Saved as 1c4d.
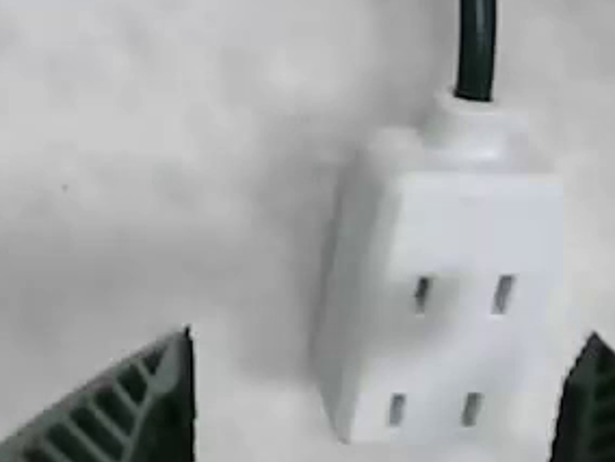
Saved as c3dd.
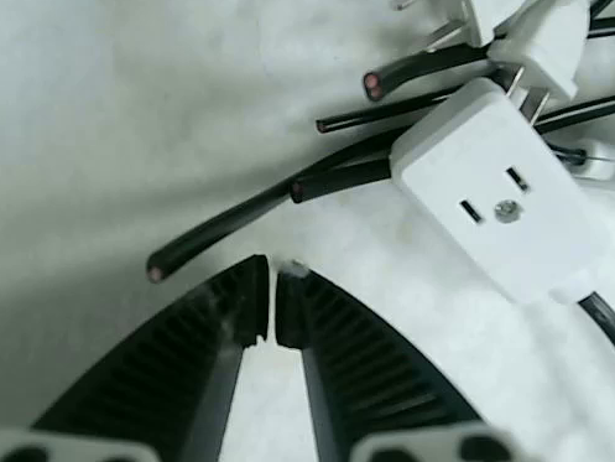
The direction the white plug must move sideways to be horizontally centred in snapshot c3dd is left.
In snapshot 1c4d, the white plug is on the right.
